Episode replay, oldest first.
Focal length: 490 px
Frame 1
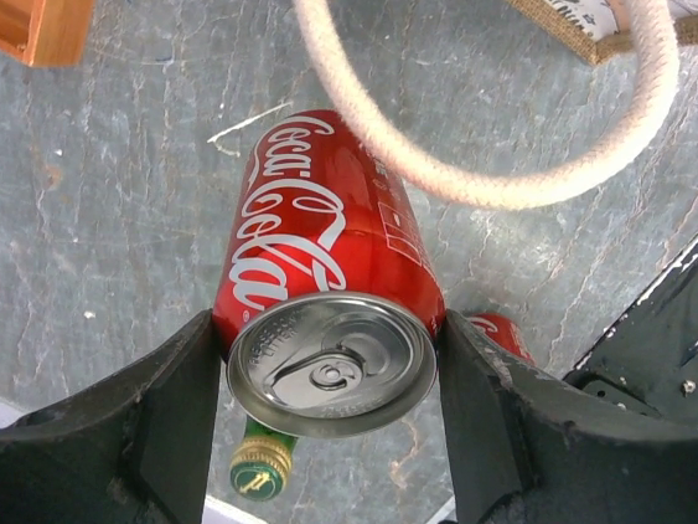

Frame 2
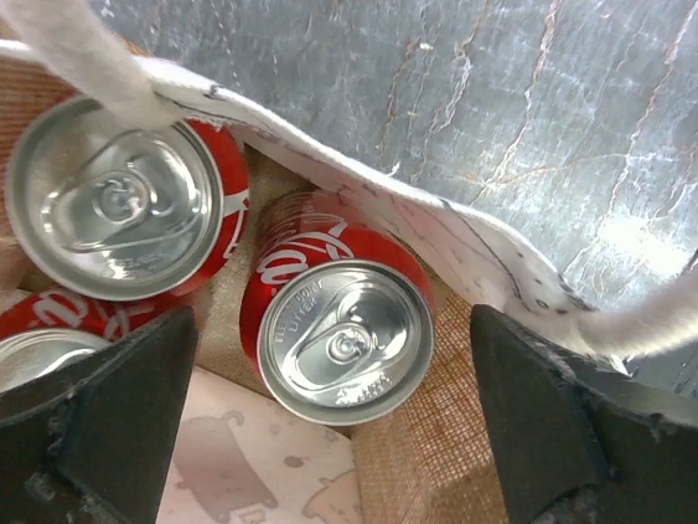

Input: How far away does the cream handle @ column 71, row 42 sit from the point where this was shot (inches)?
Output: About 2.5 inches.
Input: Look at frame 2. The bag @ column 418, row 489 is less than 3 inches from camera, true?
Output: nope
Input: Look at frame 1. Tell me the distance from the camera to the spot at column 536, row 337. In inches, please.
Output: About 15.1 inches.
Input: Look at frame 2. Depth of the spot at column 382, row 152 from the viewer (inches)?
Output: Depth: 9.7 inches.
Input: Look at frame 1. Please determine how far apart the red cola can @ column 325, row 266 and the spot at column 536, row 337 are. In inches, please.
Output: It's about 12.3 inches.
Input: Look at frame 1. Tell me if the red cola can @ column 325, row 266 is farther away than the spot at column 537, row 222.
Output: nope
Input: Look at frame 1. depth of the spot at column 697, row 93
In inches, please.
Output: Around 11.8 inches.
